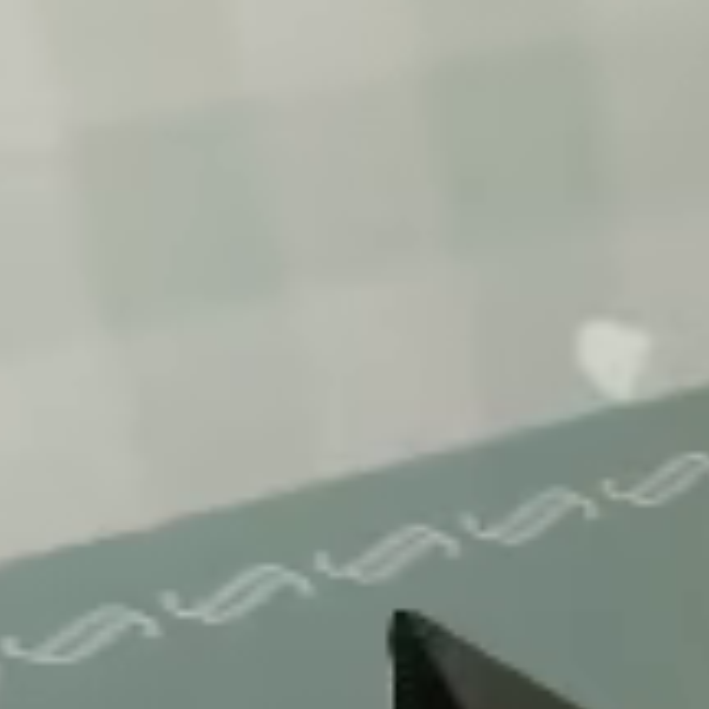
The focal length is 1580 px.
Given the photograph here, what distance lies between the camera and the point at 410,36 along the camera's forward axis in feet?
1.104

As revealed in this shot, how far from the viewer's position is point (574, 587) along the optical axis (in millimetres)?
362

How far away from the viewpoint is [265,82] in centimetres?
32.6

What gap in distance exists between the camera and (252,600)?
0.334 metres

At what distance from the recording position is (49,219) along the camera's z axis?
0.311 meters

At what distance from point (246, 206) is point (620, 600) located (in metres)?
0.127

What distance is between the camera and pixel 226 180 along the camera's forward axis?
32.4 cm

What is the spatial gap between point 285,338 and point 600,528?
0.289 ft

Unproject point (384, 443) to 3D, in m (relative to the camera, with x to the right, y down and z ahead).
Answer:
(0.006, 0.019, 0.342)

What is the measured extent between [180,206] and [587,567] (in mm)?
125

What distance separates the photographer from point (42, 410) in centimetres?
31.4

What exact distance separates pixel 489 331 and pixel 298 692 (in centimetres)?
8.9

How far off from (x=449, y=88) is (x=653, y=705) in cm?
15.0

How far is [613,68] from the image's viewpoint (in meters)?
0.355

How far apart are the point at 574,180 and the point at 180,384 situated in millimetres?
99

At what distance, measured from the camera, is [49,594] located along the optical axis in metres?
0.318

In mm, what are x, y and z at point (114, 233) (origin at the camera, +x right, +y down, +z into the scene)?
(-48, -25, 316)

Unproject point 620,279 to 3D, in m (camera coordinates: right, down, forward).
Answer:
(0.059, -0.017, 0.360)
